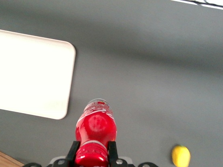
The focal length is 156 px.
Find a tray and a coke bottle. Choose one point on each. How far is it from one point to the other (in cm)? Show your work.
Tray: pixel (15, 70), depth: about 52.0 cm
Coke bottle: pixel (95, 128), depth: about 15.3 cm
Offset in the image plane: about 30.9 cm
Depth offset = 52.0 - 15.3 = 36.7 cm
Total distance = sqrt(offset in the image plane^2 + depth offset^2) = sqrt(30.9^2 + 36.7^2) = 48.0 cm
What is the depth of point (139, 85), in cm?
53.0
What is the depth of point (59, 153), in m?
0.576
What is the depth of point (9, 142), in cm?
56.8
